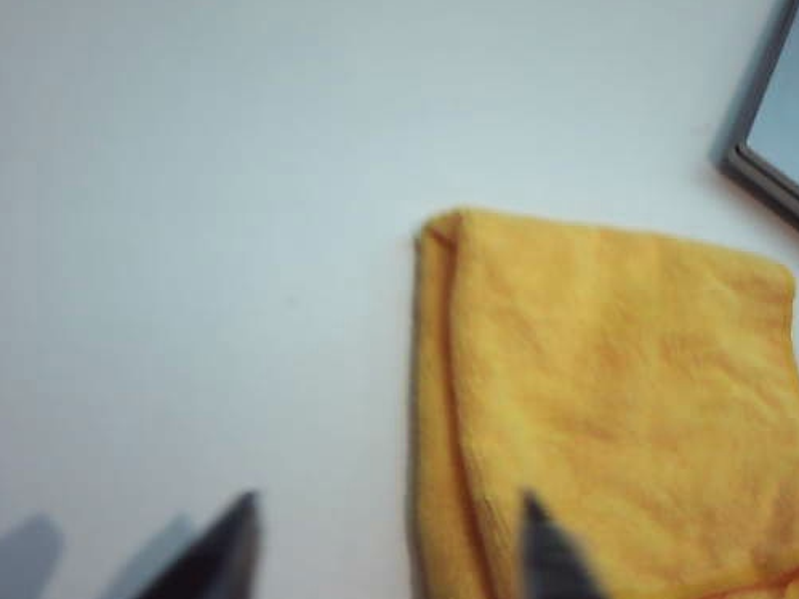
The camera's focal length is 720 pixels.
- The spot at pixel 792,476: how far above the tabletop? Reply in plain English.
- It's 0.8 inches up.
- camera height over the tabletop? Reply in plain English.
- It's 8.7 inches up.
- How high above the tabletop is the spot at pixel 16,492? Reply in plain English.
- It's 0.0 inches up.
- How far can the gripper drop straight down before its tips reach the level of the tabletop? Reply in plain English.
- The drop is 4.9 inches.
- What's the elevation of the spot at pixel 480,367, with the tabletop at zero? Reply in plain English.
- It's 0.8 inches up.
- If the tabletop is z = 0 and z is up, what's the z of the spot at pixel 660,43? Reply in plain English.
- It's 0.0 inches up.
